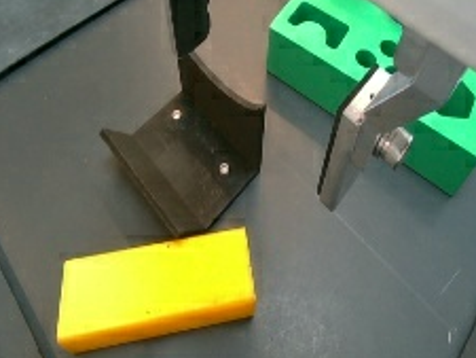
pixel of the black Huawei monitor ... Not in view.
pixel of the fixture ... column 187, row 151
